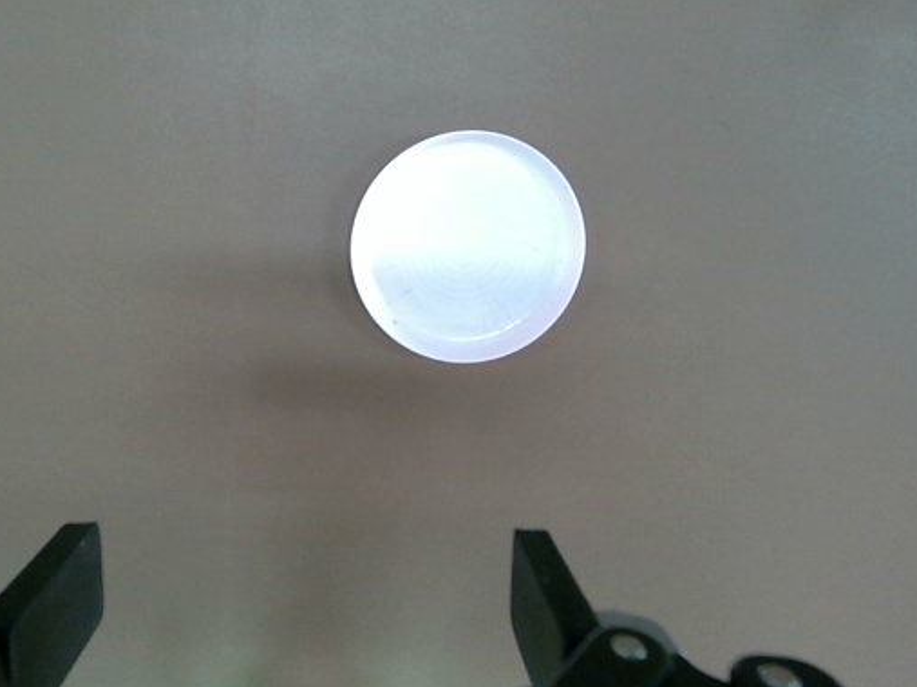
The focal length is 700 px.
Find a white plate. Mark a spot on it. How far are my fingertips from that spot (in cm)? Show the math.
Where the fingertips would meet: at (312, 545), depth ≈ 16.4 cm
White plate: at (469, 243), depth ≈ 56.6 cm
Forward = object depth − fingertip depth = 56.6 − 16.4 = 40.2 cm
Right of the fingertips ≈ 10.0 cm
Down from the fingertips ≈ -9.8 cm
Distance = √(forward² + right² + down²) = √(40.2² + 10.0² + (-9.8)²) = 42.6 cm
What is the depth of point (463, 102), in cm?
54.5
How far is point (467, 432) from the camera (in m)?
0.603
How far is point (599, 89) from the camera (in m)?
0.544
